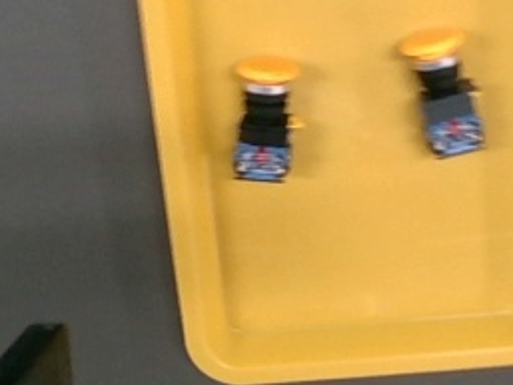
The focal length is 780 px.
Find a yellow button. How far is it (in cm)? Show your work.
Pixel: (432, 44)
Opposite edges: (400, 44), (462, 44)
Apparent size = 462 - 400 = 62 px
Physical size ~ 4.0 cm
Distance = focal length * physical size / apparent size = 780 * 4.0 / 62 = 50.3 cm
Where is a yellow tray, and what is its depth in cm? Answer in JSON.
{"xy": [392, 260], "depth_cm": 54.9}
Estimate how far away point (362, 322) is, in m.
0.559
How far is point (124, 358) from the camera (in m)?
0.565
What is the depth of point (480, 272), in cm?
55.1
